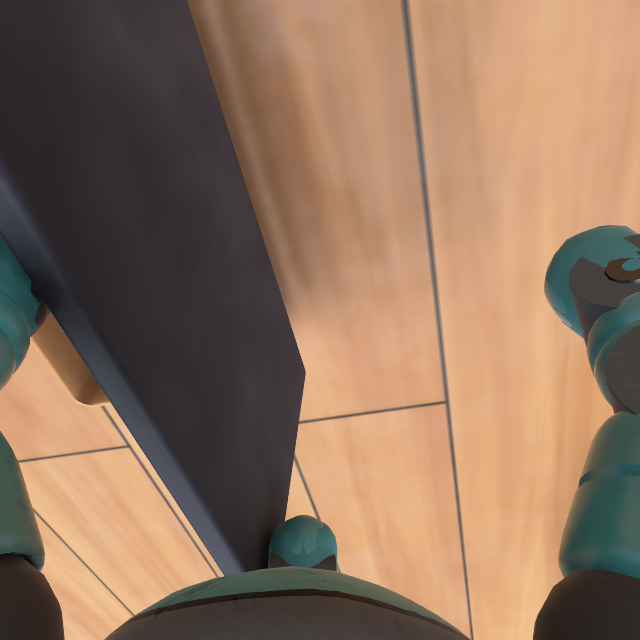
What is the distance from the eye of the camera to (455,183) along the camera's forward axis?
0.246 m

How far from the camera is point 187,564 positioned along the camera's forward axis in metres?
0.468

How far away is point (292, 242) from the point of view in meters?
0.267

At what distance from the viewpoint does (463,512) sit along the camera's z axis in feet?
1.338

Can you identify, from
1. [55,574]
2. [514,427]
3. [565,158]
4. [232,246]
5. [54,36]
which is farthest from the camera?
[55,574]

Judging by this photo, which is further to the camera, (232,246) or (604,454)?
(232,246)

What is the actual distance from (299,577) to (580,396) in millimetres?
345

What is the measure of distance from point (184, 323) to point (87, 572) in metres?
0.478

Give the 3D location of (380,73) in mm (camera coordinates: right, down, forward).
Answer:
(27, -111, 218)

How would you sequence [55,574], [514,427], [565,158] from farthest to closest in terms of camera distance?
[55,574], [514,427], [565,158]

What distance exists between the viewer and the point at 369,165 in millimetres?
242

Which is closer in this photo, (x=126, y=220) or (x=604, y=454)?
(x=604, y=454)

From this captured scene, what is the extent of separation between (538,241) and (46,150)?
0.802ft

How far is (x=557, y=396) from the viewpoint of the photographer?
1.078ft

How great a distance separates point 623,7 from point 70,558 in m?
0.579

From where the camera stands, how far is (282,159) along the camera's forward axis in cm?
24.1

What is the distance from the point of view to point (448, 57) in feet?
0.700

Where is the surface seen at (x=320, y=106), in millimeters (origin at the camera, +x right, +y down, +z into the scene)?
(0, -100, 226)

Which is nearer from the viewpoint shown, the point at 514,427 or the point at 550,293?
the point at 550,293

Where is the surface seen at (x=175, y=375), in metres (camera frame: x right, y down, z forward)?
(-0.035, 0.013, 0.117)

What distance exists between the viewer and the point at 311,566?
14.9 cm

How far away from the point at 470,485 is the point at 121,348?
0.354 meters

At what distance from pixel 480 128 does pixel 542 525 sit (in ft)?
1.132
